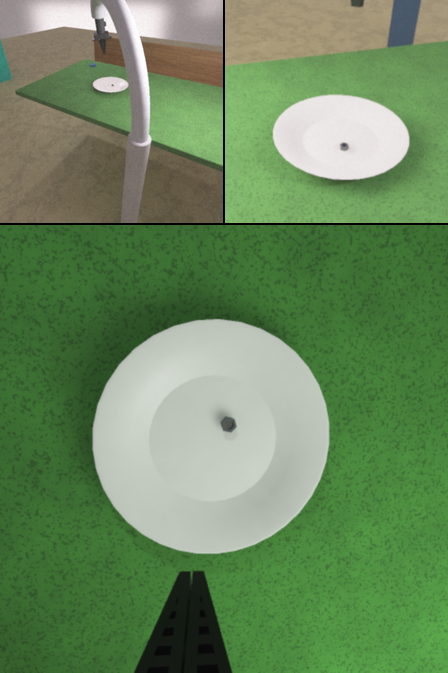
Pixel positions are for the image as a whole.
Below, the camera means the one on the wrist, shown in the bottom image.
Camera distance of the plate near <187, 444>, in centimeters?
Maybe 32.3 centimeters.
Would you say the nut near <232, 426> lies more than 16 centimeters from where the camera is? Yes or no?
Yes
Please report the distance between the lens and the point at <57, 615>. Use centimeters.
Close to 34.3 centimeters.
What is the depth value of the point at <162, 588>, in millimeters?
355 millimeters, roughly.
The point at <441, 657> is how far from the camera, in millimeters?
About 439 millimeters.
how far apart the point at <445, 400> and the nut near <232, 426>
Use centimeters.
roughly 22.5 centimeters
